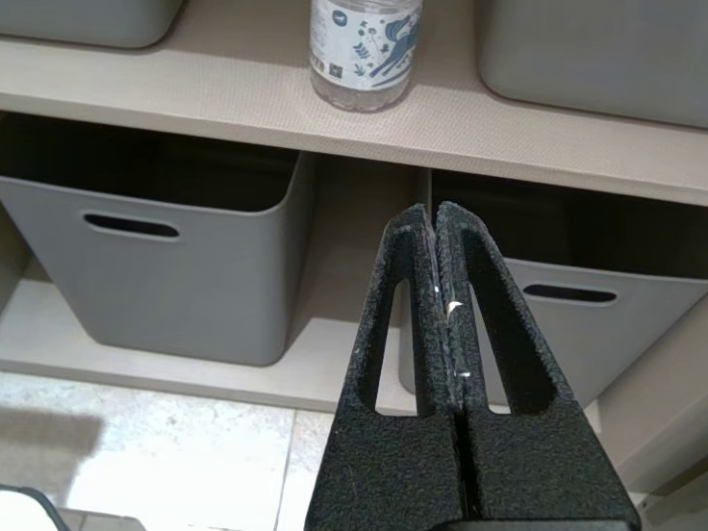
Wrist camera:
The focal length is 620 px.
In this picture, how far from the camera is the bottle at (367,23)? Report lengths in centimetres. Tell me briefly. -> Close to 34.5 cm.
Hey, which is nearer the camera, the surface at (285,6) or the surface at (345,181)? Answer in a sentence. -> I'd say the surface at (285,6).
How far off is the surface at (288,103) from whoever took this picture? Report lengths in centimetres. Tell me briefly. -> Depth: 40.2 cm.
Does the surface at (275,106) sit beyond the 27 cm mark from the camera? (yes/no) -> Yes
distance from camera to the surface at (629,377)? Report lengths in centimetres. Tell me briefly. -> Maybe 64.2 cm.
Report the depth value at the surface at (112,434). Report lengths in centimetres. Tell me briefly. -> Somewhere near 70.4 cm.
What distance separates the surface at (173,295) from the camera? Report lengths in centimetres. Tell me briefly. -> About 60.1 cm from the camera.
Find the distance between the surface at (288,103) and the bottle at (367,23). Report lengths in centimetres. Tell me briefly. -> Somewhere around 8.2 cm.
